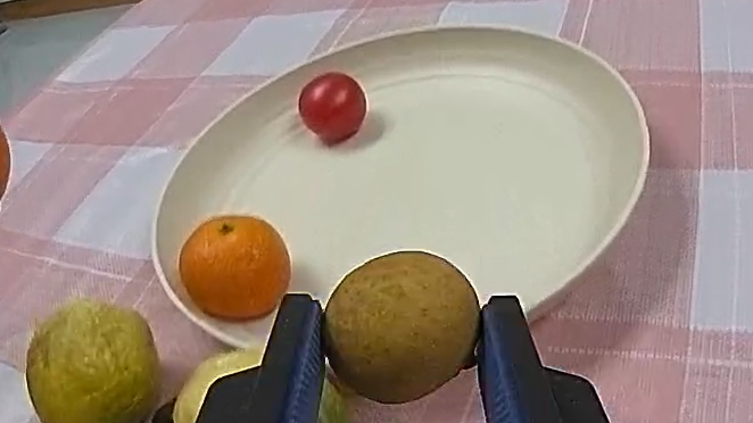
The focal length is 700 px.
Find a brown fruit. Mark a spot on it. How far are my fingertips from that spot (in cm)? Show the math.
Where the fingertips would meet: at (404, 344), depth: about 12.9 cm
Brown fruit: at (406, 309), depth: about 11.3 cm
Forward = object depth - fingertip depth = 11.3 - 12.9 = -1.6 cm
Right of the fingertips: about 0.0 cm
Down from the fingertips: about -1.0 cm
Distance = sqrt(forward^2 + right^2 + down^2) = sqrt((-1.6)^2 + 0.0^2 + (-1.0)^2) = 1.9 cm
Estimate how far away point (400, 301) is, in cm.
11.4
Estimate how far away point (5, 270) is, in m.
0.314
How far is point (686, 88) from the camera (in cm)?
29.9
